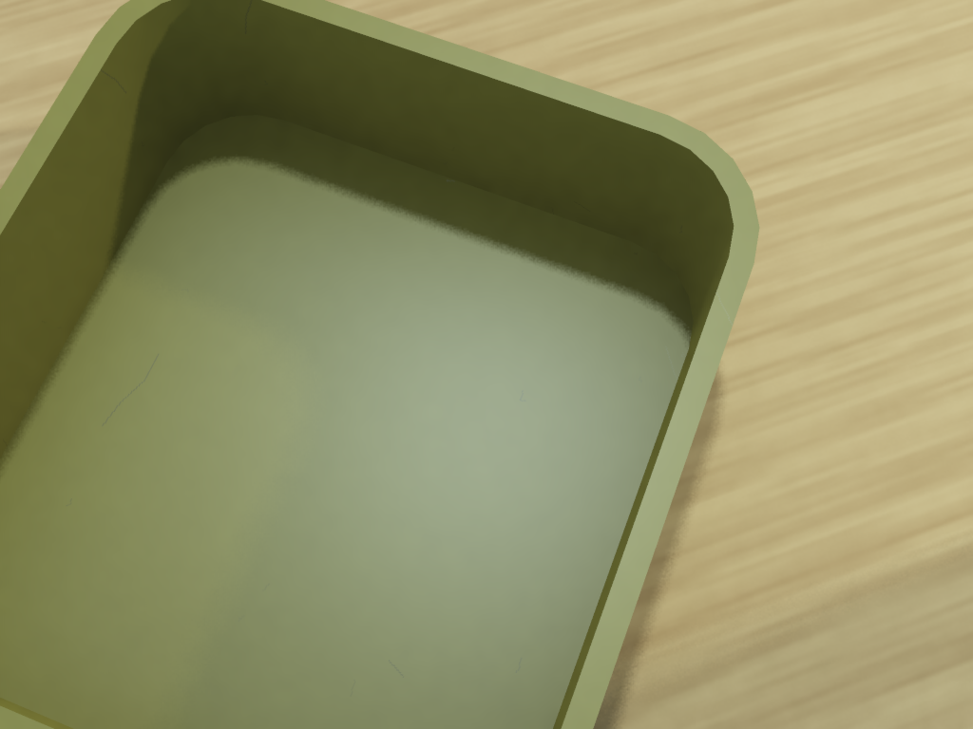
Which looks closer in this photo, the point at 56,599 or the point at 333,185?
the point at 56,599

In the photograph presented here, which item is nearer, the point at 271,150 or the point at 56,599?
the point at 56,599

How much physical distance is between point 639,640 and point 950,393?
99 mm

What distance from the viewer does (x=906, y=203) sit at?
32.3cm

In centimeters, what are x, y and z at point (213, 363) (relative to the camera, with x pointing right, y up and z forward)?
(-6.6, 0.0, 30.0)

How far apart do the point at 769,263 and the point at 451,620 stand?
121 mm

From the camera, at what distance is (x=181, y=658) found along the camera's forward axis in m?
0.274

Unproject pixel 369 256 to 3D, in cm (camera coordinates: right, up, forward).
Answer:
(-3.0, 2.7, 31.2)

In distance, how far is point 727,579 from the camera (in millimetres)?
286

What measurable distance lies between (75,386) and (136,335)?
1.9cm

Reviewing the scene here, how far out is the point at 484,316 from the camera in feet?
1.004

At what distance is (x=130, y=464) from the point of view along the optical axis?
11.44 inches

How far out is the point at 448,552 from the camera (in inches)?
11.18

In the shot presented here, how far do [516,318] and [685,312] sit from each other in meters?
0.042

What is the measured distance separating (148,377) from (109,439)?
0.017 m

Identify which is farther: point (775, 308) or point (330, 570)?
point (775, 308)

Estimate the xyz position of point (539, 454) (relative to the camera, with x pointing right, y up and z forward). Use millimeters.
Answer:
(12, -21, 293)

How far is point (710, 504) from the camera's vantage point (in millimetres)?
292

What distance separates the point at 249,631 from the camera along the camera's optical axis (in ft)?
0.908

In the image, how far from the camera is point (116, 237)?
1.011 ft

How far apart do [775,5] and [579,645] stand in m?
0.187
